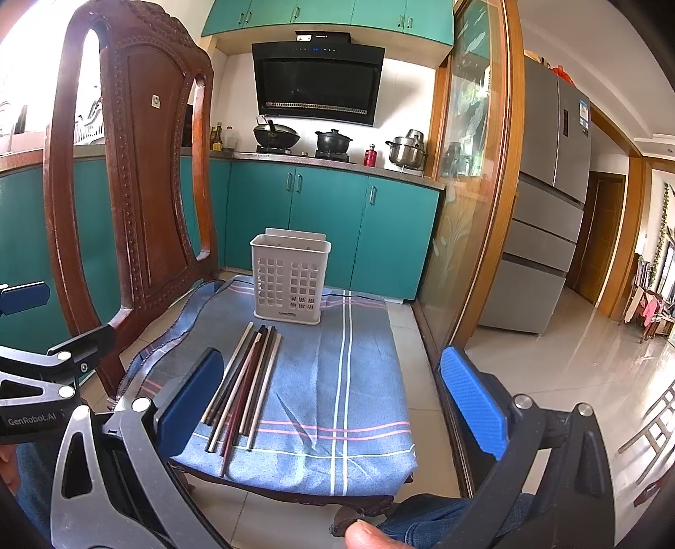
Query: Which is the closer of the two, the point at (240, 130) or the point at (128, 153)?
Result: The point at (128, 153)
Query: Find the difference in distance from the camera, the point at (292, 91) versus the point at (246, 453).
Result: 130.1 centimetres
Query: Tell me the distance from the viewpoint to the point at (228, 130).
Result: 174.4 centimetres
